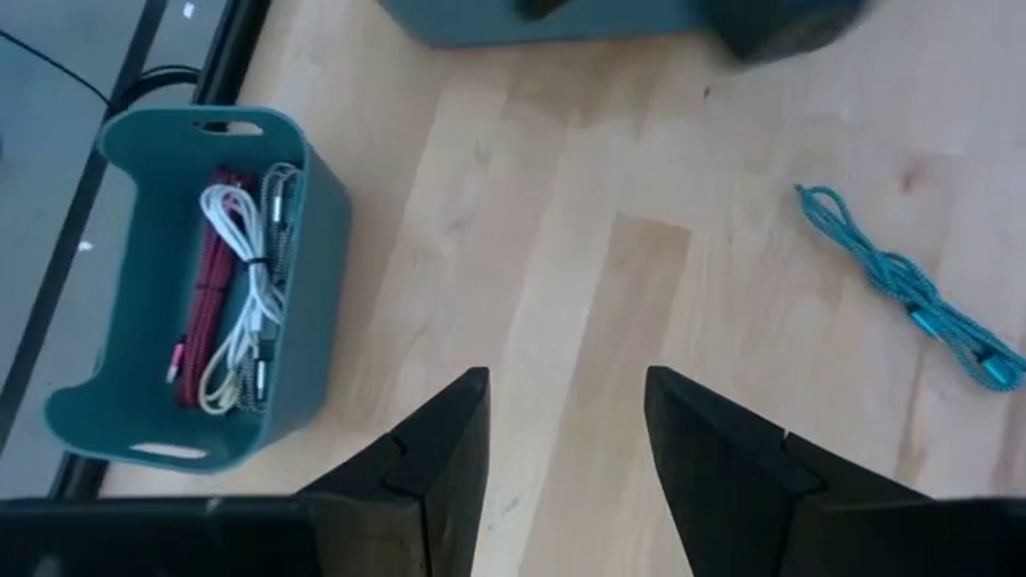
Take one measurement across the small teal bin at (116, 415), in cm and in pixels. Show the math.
Actual span: about 20.2 cm
Edges: (173, 469), (237, 107)
Apparent span = sqrt((237 - 173)^2 + (469 - 107)^2) = 368 px
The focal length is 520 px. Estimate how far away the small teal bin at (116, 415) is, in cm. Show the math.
Distance from the camera = focal length * actual span / apparent span = 520 * 20.2 / 368 = 28.5 cm
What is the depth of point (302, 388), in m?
0.310
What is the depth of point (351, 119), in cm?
37.5
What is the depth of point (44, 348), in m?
1.381
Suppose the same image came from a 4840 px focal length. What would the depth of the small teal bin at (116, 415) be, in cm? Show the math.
Distance from the camera = focal length * actual span / apparent span = 4840 * 20.2 / 368 = 265.7 cm
